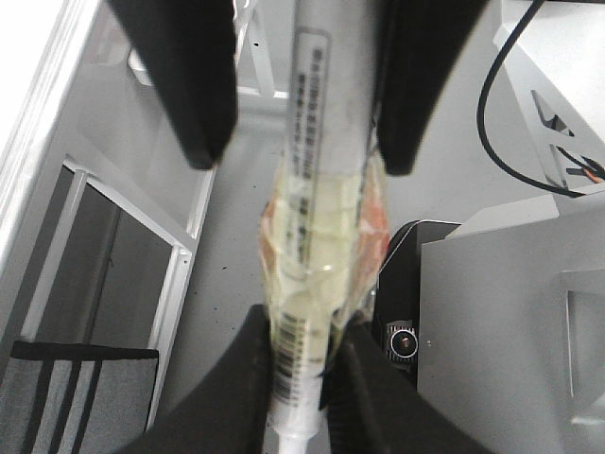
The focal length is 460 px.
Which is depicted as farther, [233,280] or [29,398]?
[233,280]

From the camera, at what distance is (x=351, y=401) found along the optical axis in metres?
0.081

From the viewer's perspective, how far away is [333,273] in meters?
0.087

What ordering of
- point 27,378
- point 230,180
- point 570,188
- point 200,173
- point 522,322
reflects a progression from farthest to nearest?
point 230,180, point 200,173, point 522,322, point 570,188, point 27,378

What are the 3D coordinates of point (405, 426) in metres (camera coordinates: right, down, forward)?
(0.015, 0.031, 0.068)

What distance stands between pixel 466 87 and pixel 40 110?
111.5 cm

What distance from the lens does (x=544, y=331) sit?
1.699ft

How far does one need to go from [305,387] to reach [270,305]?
0.74 inches

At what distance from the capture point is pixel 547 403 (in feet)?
1.629

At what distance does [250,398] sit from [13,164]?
23.6cm

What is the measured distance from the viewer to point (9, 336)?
0.322 m

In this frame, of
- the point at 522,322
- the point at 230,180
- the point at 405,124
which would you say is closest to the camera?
the point at 405,124

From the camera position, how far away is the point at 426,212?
109.2cm

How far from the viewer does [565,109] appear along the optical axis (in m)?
0.410

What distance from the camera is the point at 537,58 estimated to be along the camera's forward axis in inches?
15.98

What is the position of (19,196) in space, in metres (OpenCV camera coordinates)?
(-0.151, -0.006, 0.250)

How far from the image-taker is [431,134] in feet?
3.790

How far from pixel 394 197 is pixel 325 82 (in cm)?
105.8

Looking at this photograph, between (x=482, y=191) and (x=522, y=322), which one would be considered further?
(x=482, y=191)

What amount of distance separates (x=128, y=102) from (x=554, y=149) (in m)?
0.428

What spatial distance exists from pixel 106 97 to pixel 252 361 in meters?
0.370

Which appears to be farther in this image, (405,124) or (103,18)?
(103,18)

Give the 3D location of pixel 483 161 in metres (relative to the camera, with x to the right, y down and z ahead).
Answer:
(0.434, -0.113, 1.128)
